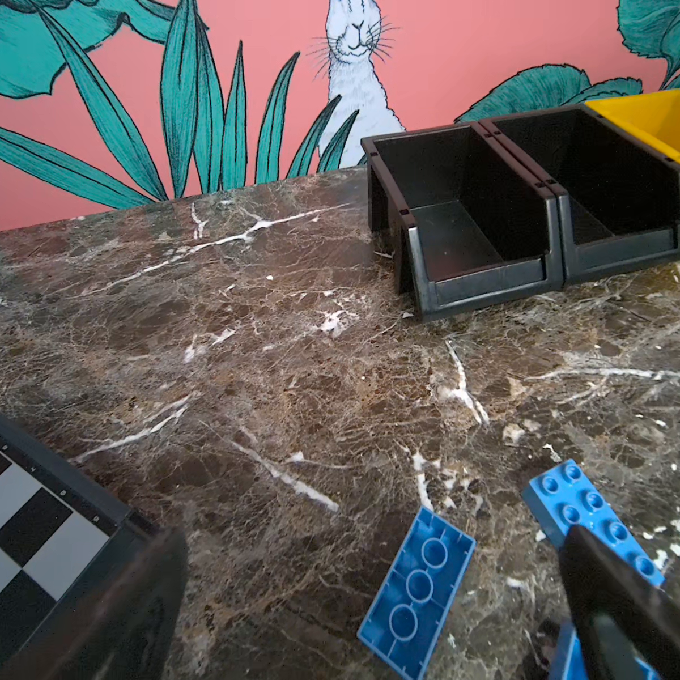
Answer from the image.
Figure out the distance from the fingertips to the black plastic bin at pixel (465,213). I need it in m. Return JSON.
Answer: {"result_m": 0.374}
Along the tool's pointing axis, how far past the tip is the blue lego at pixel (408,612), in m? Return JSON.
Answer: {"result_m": 0.043}
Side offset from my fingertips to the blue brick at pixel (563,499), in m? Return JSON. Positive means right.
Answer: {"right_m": 0.109}
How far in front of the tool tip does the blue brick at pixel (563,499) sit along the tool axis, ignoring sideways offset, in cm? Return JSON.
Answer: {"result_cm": 8.6}
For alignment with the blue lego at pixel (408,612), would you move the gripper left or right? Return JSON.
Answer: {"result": "right"}
